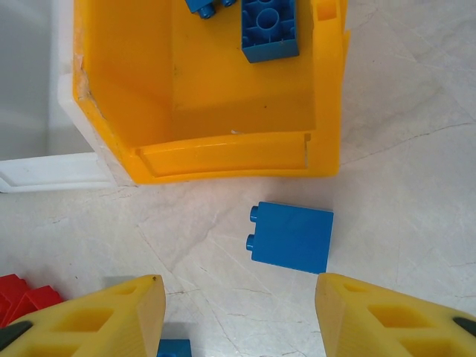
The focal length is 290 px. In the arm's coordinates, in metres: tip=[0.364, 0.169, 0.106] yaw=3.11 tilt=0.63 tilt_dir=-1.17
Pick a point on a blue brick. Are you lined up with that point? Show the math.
Blue brick: at (291, 237)
Spot straight below the gripper: (274, 259)
Error right in the picture ~ 0.009 m
Error up in the picture ~ 0.011 m
Picture right, in the arm's axes = (cos(yaw), sin(yaw)) = (cos(3.11), sin(3.11)) = (-1.000, 0.032)
Picture up, in the arm's axes = (-sin(yaw), cos(yaw)) = (-0.032, -1.000)
Move = error right * picture right + error up * picture up = 0.009 * (-1.000, 0.032) + 0.011 * (-0.032, -1.000) = (-0.009, -0.011) m
Target = tip + move = (0.364, 0.169) + (-0.009, -0.011) = (0.355, 0.158) m
Distance to move = sqrt((-0.009)**2 + (-0.011)**2) = 0.014 m
Lined up (within 0.02 m)? 0.014 < 0.02, so yes
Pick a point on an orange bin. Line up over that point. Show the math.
Orange bin: at (167, 87)
Spot straight below the gripper: (274, 259)
Error right in the picture ~ -0.074 m
Error up in the picture ~ 0.110 m
Picture right, in the arm's axes = (cos(yaw), sin(yaw)) = (cos(3.11), sin(3.11)) = (-1.000, 0.032)
Picture up, in the arm's axes = (-sin(yaw), cos(yaw)) = (-0.032, -1.000)
Move = error right * picture right + error up * picture up = -0.074 * (-1.000, 0.032) + 0.110 * (-0.032, -1.000) = (0.070, -0.112) m
Target = tip + move = (0.364, 0.169) + (0.070, -0.112) = (0.434, 0.057) m
Distance to move = sqrt(0.070**2 + (-0.112)**2) = 0.132 m
Lined up to begin with (within 0.02 m)? 0.132 >= 0.02, so no
